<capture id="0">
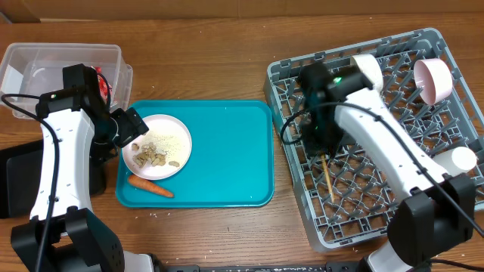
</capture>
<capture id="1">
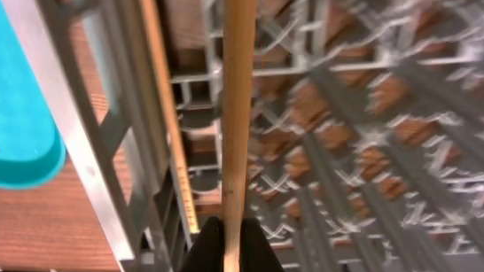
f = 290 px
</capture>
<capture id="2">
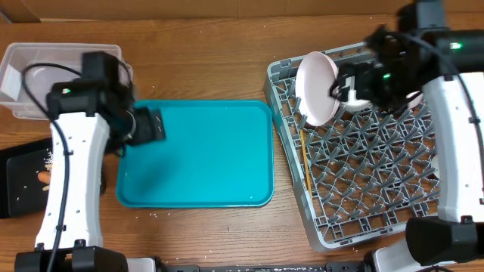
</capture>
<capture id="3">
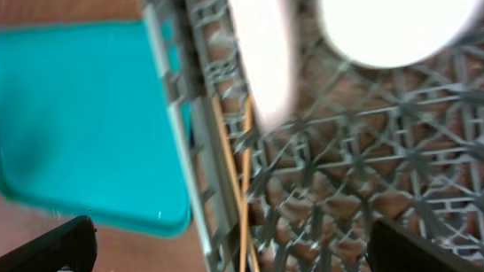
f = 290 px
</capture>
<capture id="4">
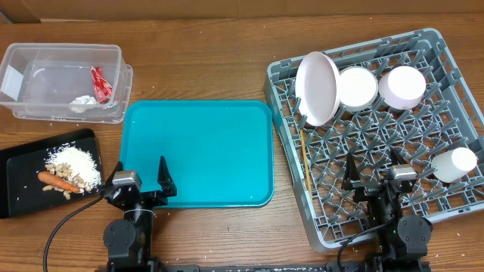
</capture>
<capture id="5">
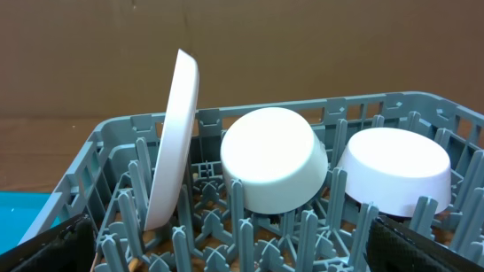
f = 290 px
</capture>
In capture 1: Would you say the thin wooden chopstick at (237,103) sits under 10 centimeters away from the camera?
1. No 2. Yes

2. Yes

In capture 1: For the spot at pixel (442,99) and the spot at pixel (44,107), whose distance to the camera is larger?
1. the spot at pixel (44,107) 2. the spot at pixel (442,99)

1. the spot at pixel (44,107)

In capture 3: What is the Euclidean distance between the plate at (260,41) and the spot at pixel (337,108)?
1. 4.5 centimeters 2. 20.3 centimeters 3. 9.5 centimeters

2. 20.3 centimeters

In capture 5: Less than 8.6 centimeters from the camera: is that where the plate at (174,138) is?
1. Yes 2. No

2. No

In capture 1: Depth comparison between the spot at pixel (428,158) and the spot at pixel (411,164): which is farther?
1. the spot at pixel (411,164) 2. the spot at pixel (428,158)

2. the spot at pixel (428,158)

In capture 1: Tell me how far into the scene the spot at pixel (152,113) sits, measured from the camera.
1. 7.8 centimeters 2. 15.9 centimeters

2. 15.9 centimeters

